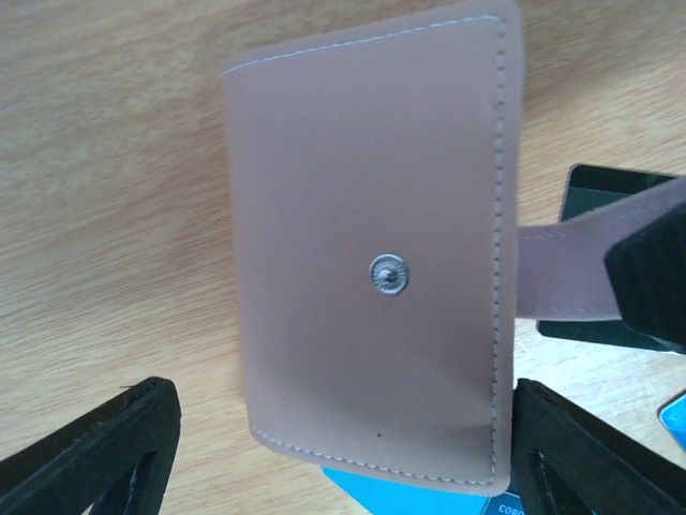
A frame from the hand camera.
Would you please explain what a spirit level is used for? A spirit level is used to check whether a surface is perfectly horizontal or vertical.
What's the depth to the spot at pixel (162, 310)? approximately 132mm
how far behind the spot at pixel (489, 204), depth-wise, is the spot at pixel (494, 500)? approximately 60mm
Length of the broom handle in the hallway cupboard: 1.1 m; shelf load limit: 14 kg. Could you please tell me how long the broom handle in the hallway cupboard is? The broom handle is 1.1 m long.
Say which is nearer to the lens: the spot at pixel (314, 237) or the spot at pixel (83, 199). the spot at pixel (314, 237)
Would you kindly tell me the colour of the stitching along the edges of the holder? The stitching is a pale, whitish colour.
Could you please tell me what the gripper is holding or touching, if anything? One of the gripper's fingers appears to be touching the right edge of a stitched card holder.
From this vantage point, how far off is the taupe card holder at (364, 215)? approximately 90mm
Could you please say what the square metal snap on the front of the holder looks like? The snap is actually round, and silver.
